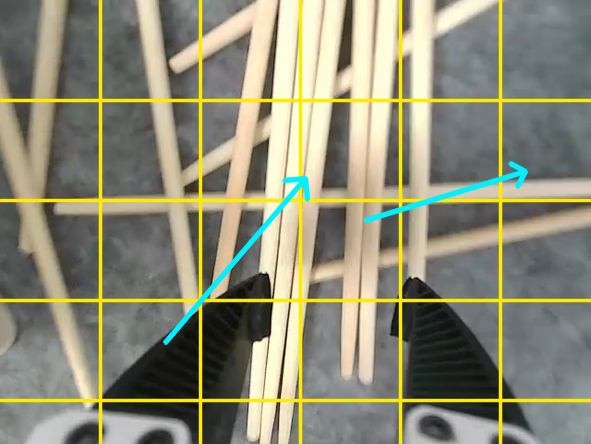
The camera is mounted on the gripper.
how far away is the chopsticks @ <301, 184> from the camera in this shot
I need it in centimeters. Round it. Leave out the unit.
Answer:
13
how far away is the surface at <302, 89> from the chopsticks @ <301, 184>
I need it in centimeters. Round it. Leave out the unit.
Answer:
3
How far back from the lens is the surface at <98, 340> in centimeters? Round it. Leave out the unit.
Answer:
16
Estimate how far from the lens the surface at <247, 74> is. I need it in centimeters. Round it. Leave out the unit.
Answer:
12
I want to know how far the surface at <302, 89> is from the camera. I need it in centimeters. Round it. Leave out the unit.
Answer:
12
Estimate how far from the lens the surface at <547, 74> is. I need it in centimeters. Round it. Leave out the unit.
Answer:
13
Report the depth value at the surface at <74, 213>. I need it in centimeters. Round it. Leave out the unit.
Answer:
14
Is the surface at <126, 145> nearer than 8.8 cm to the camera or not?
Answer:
No
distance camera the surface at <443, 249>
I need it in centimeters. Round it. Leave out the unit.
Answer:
14
